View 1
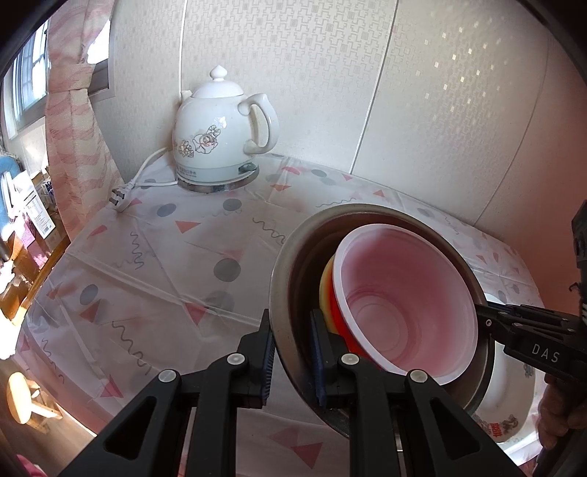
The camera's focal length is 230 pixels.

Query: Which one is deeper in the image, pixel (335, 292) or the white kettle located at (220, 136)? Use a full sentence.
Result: Of the white kettle located at (220, 136) and pixel (335, 292), the camera is farther from the white kettle located at (220, 136).
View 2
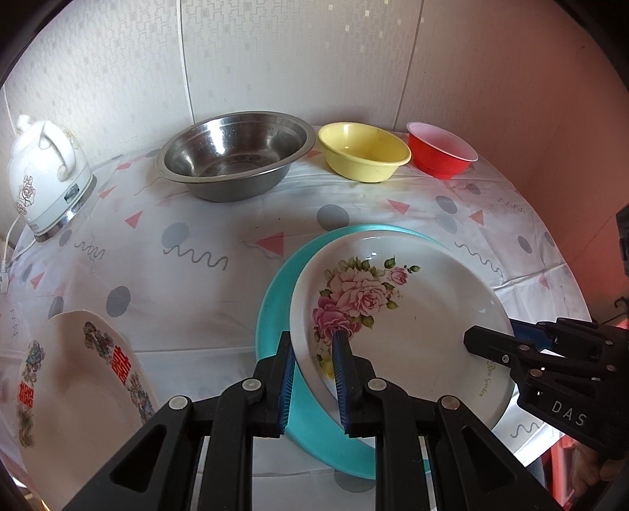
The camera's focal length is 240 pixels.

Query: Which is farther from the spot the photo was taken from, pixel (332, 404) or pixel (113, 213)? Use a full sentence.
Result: Looking at pixel (332, 404) and pixel (113, 213), the one further back is pixel (113, 213).
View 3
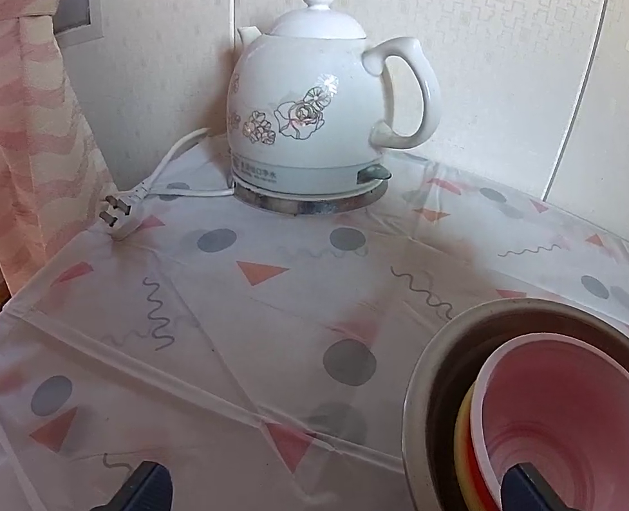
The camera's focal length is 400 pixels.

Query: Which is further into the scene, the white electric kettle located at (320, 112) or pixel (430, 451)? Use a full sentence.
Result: Of the white electric kettle located at (320, 112) and pixel (430, 451), the one with the larger depth is the white electric kettle located at (320, 112).
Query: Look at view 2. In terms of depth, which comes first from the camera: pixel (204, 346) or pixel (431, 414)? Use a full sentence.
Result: Between pixel (204, 346) and pixel (431, 414), the one that comes first in depth is pixel (431, 414).
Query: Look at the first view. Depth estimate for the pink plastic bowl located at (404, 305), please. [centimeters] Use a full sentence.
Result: The pink plastic bowl located at (404, 305) is at a depth of 16.4 centimeters.
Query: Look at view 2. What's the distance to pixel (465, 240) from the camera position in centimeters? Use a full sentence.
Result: By my estimate, pixel (465, 240) is 23.2 centimeters from the camera.
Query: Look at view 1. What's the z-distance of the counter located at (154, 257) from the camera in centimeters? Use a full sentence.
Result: Looking through the camera, the counter located at (154, 257) is about 23.8 centimeters away.
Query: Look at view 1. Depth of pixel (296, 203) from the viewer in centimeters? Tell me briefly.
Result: The picture puts pixel (296, 203) at a depth of 34.5 centimeters.
